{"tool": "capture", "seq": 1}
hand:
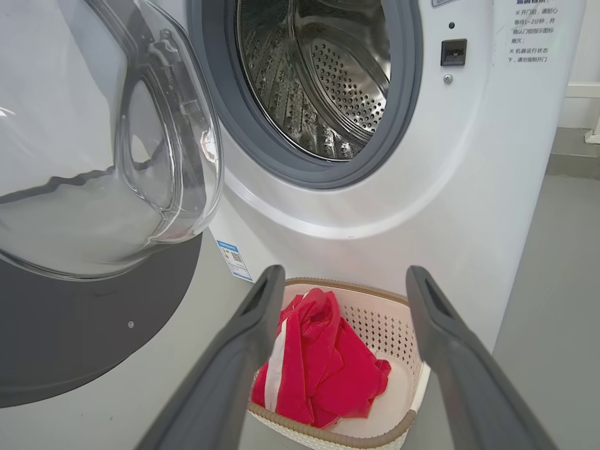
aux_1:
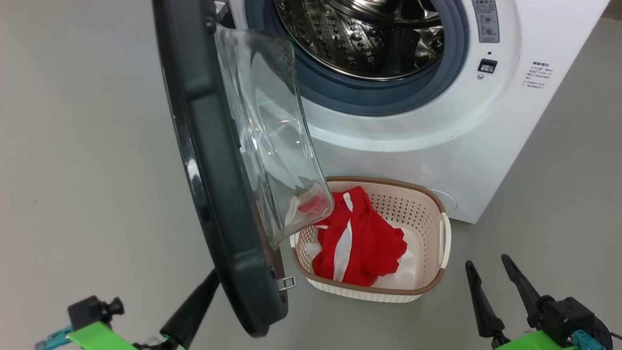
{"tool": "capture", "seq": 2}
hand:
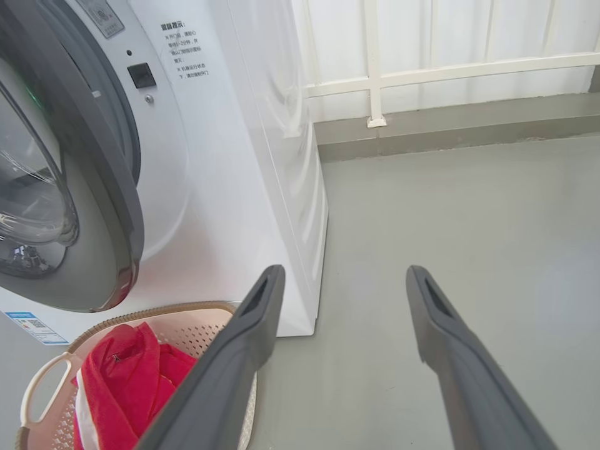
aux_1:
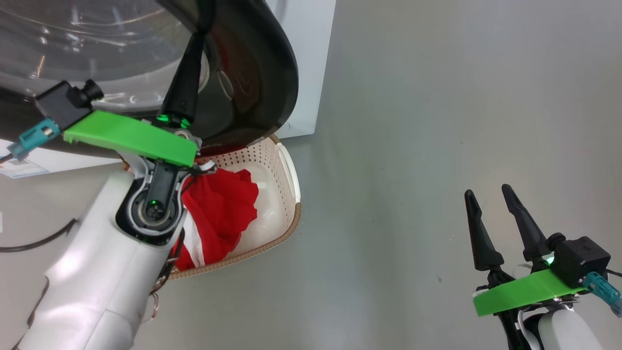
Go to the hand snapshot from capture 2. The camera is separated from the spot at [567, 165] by 89 centimetres.
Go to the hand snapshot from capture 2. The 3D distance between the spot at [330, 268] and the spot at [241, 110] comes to 48 centimetres.
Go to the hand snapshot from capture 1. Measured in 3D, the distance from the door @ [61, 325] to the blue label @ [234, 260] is 49 centimetres.
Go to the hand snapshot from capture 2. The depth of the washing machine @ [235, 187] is 40 centimetres.
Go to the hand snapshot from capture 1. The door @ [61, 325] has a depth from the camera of 27 centimetres.
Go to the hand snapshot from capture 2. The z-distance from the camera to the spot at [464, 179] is 95 centimetres.
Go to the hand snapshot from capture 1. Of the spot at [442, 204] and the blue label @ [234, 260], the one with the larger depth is the blue label @ [234, 260].
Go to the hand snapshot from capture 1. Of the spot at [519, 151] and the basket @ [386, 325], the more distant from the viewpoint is the basket @ [386, 325].
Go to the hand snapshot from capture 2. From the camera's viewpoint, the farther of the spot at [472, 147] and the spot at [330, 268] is the spot at [472, 147].
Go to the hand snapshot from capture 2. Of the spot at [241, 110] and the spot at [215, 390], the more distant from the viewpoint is the spot at [241, 110].
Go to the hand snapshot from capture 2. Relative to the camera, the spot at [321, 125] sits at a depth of 138 centimetres.
